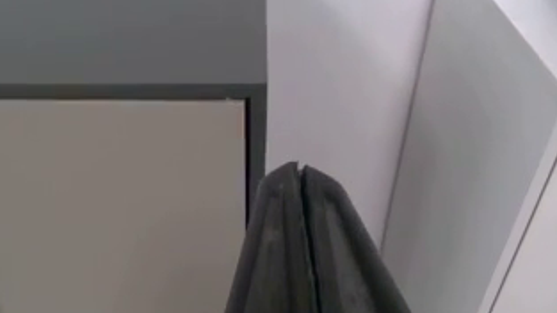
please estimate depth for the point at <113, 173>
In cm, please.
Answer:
36.9
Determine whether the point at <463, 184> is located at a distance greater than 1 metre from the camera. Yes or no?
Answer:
No.
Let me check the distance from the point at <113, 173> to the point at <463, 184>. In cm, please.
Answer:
28.7
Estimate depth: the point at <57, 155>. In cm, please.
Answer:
36.2
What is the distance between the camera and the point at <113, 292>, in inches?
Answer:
17.3
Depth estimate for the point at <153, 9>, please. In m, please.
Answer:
0.422
